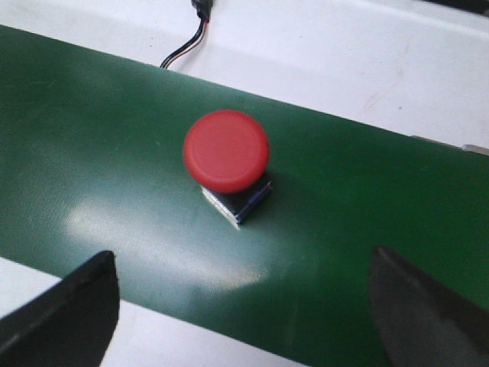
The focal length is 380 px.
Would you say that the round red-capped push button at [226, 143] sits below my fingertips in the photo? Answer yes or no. No.
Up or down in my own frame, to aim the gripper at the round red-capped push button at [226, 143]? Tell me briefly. You'd move up.
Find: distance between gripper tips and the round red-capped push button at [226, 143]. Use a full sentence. The separation between the fingertips and the round red-capped push button at [226, 143] measures 6.5 centimetres.
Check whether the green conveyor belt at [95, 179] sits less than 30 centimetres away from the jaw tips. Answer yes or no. Yes.
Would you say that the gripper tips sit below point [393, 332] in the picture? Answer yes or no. No.
